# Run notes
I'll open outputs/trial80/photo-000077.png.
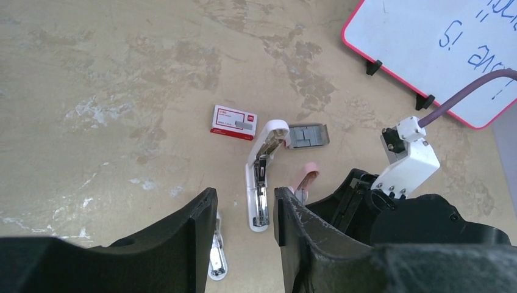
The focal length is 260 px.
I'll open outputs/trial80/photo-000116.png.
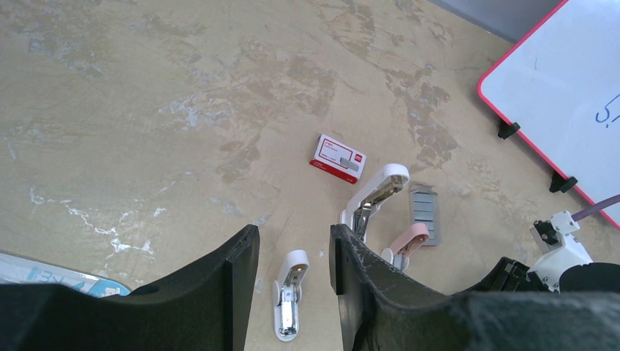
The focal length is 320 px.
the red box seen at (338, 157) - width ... 41 mm.
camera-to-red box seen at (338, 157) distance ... 408 mm.
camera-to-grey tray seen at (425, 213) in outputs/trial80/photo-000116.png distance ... 449 mm.
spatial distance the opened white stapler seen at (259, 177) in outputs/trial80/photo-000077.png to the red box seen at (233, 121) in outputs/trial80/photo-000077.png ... 95 mm.
